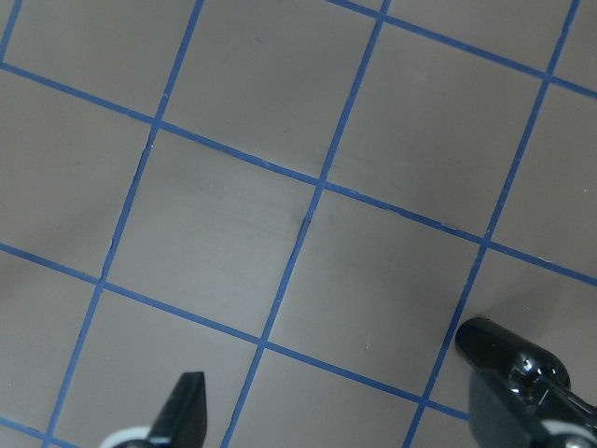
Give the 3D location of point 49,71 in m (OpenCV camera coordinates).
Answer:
(-0.349, -0.210, 0.593)

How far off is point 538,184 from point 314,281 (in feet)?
1.10

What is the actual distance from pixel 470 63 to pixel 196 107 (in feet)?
1.24

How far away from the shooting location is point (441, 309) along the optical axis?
59.9 centimetres

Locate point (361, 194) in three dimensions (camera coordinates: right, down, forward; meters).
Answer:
(0.081, -0.039, 0.595)

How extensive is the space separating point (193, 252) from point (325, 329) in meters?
0.21

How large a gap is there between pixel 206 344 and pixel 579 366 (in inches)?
20.58

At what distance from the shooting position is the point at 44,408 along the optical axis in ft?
2.01

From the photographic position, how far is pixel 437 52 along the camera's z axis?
0.59 m

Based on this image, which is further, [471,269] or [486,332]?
[471,269]

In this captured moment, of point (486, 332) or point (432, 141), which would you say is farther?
point (432, 141)

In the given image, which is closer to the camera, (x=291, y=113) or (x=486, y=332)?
(x=486, y=332)

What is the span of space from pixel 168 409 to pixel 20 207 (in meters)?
0.60

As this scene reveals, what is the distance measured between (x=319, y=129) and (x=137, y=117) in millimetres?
251

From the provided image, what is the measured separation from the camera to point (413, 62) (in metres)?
0.59

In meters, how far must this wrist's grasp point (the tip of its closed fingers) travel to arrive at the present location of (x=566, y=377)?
0.39

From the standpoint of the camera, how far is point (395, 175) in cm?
59.4

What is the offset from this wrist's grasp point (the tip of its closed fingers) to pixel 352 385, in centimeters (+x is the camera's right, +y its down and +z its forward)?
(5.8, 17.0, 44.5)

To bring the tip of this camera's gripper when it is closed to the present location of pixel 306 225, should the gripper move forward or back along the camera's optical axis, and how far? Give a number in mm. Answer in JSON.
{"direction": "forward", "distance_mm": 438}

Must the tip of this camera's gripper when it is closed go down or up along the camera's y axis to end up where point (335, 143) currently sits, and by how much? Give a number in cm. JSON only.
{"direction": "up", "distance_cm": 16.8}

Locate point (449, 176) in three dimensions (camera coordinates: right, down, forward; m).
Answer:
(0.201, -0.064, 0.593)

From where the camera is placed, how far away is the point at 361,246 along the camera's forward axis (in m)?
0.60

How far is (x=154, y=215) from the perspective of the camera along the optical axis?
600 mm

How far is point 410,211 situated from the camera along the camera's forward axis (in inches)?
23.44

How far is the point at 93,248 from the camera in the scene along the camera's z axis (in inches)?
23.71
